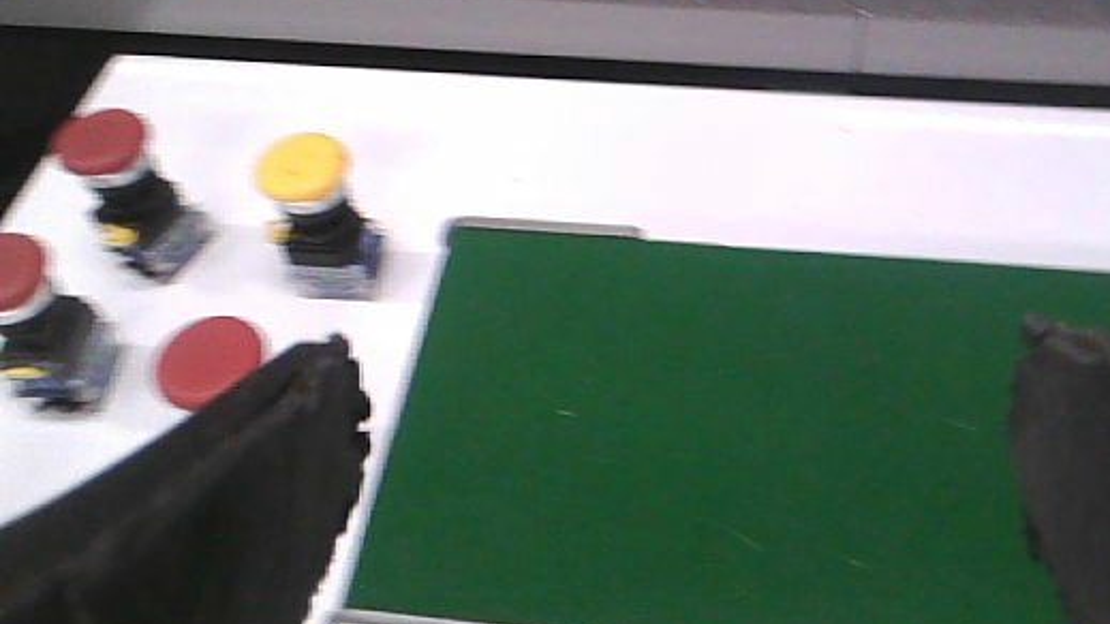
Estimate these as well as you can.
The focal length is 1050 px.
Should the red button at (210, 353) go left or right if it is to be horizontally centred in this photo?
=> right
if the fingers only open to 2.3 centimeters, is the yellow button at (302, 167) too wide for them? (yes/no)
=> yes
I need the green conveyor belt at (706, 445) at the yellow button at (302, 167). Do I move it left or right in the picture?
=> left
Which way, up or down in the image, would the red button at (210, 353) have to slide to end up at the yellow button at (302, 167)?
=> up
